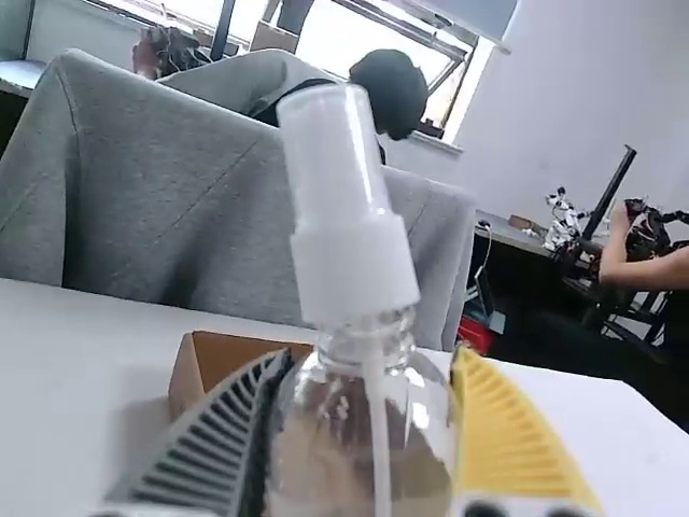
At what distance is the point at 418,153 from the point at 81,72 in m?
2.553

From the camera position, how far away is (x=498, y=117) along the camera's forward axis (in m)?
2.829

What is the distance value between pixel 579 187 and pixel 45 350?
3240mm

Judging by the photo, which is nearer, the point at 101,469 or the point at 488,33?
the point at 101,469

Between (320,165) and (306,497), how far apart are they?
82mm

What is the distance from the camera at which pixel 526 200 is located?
3055 millimetres

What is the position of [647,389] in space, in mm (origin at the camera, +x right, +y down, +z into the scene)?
(1029, 442, 1664)

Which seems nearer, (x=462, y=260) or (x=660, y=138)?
(x=462, y=260)

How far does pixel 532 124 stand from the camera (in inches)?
113.33

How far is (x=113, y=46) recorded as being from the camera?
2.150 metres

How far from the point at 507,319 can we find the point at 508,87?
1.412m

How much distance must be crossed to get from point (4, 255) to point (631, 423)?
2.328ft

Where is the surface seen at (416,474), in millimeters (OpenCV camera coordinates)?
(17, 53, 121)

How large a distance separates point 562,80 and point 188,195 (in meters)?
2.904

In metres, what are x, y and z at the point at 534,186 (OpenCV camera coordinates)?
(1.170, -0.454, 3.030)

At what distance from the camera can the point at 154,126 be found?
16.99 inches

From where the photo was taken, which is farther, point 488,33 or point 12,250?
point 488,33

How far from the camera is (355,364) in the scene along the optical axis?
122 mm

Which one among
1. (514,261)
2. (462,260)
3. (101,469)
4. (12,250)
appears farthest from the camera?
(514,261)

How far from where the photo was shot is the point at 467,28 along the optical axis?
2.529 meters

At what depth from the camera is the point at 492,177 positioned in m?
2.960

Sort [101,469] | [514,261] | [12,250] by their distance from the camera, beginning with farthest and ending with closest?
[514,261], [12,250], [101,469]

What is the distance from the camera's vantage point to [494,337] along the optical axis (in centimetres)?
210.7
